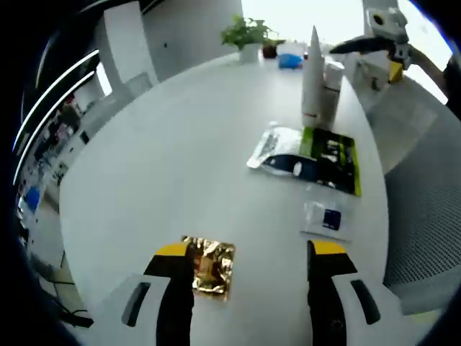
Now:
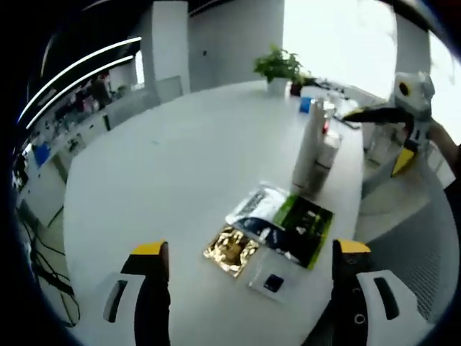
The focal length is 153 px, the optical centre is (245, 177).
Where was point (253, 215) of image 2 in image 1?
[277, 152]
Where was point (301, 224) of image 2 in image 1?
[330, 152]
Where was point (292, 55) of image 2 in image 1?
[258, 21]
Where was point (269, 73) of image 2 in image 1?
[238, 42]
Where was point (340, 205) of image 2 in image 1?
[356, 132]
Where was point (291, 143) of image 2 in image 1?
[284, 90]
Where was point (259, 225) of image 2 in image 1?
[288, 161]
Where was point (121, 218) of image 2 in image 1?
[119, 211]
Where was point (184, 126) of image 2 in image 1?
[165, 104]
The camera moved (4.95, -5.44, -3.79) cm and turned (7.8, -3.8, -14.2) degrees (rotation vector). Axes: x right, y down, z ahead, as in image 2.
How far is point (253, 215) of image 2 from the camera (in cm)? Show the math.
Same point in image 1: (277, 152)
Lens distortion: small
With the camera's turn undone = (277, 152) rotated by (-7.8, 3.8, 14.2) degrees = (290, 182)
Disparity in x = 290 - 253 = 37 px
Pixels from centre = 290 - 245 = 45 px
Depth = (focal length * move right - pixels from centre * move ahead) / disparity = (153 * 4.95 - 45 * (-3.79)) / 37 = (757.35 - (-170.55)) / 37 = 927.9 / 37 = 25.1 cm
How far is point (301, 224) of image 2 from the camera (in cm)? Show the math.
Same point in image 1: (330, 152)
Lens distortion: too large to triangulate
Estimated depth: about 23.4 cm
